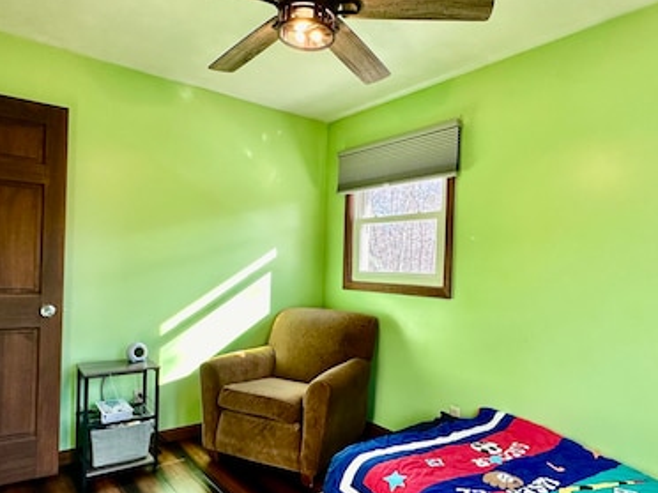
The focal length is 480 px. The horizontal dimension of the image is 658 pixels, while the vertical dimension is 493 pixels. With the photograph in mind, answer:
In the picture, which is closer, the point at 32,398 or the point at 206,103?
the point at 32,398

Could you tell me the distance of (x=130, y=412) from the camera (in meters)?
2.77

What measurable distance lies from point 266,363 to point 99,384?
1045 mm

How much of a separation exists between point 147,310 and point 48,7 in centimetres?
175

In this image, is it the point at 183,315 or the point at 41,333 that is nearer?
the point at 41,333

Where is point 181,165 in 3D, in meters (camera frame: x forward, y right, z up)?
(3.29, -1.01, 0.54)

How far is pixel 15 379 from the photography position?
2543 mm

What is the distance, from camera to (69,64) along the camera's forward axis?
290 centimetres

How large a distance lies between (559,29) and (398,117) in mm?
1190

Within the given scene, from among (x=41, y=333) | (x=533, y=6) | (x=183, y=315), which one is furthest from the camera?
(x=183, y=315)

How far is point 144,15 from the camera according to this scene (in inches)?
95.8

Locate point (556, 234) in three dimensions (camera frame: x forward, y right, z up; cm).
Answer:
(246, 118, 6)

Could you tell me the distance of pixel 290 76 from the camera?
10.2 feet

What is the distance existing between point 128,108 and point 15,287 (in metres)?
1.28

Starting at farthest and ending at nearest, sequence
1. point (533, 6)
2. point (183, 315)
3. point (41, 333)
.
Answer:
point (183, 315) > point (41, 333) > point (533, 6)

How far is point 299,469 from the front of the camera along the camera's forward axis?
260 centimetres

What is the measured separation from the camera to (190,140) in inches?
131

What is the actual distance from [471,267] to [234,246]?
169 cm

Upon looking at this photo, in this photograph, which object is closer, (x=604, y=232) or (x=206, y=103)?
(x=604, y=232)

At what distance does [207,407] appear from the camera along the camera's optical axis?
2.87 m

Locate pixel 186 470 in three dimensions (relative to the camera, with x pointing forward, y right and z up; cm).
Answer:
(278, -85, -135)

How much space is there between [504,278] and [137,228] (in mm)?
2295

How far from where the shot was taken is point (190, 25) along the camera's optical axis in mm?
2509
